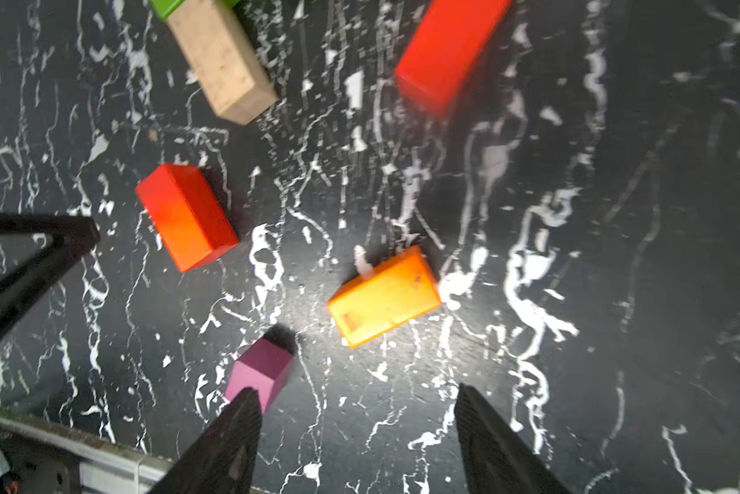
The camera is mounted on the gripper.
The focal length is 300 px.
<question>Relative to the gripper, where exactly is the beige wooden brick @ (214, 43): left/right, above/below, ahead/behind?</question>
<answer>left: 0.08 m, up: 0.10 m and forward: 0.13 m</answer>
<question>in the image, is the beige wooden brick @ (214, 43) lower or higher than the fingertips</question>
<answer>higher</answer>
